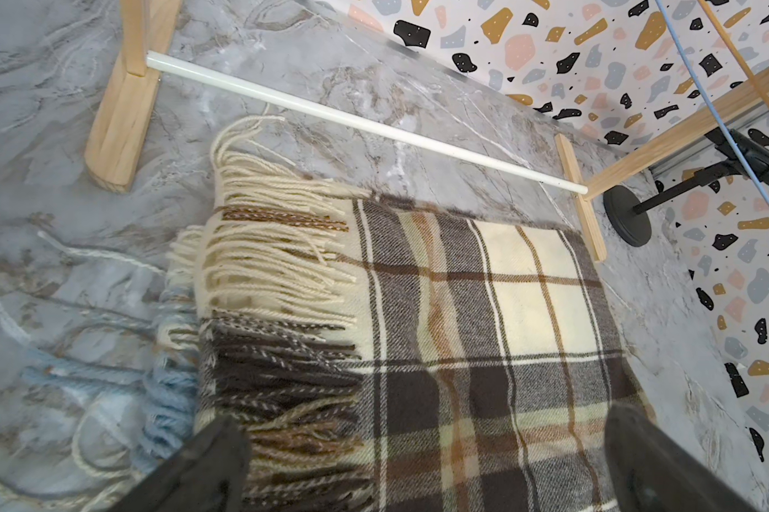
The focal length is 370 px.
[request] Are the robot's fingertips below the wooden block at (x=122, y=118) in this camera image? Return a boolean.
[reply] True.
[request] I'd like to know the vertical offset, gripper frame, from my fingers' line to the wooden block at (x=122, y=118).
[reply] In the gripper frame, the vertical correction needed to align with the wooden block at (x=122, y=118) is 2.6 cm up.
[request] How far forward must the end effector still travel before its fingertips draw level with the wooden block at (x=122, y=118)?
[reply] In the pointing direction, the distance still to close between the jaws and the wooden block at (x=122, y=118) is 22.2 cm.
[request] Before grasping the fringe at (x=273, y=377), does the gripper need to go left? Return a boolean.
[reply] true
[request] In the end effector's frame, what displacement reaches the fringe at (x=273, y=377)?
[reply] In the tool frame, the offset from the fingertips to the fringe at (x=273, y=377) is 9.7 cm to the left, 10.2 cm down and 10.6 cm forward.
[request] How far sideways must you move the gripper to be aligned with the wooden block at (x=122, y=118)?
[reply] Compared with the fingertips, the wooden block at (x=122, y=118) sits off to the side by 23.1 cm to the left.
